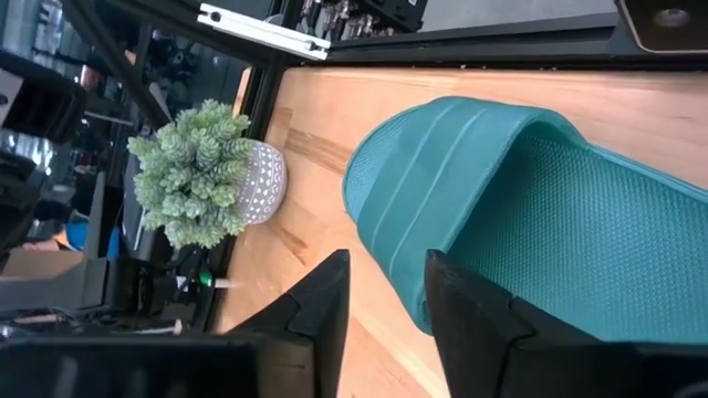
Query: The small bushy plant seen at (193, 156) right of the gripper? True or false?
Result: false
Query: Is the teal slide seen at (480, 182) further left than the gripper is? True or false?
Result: false
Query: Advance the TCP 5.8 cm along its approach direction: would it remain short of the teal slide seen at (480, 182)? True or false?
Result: false
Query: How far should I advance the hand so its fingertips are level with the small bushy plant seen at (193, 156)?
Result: 0.23 m
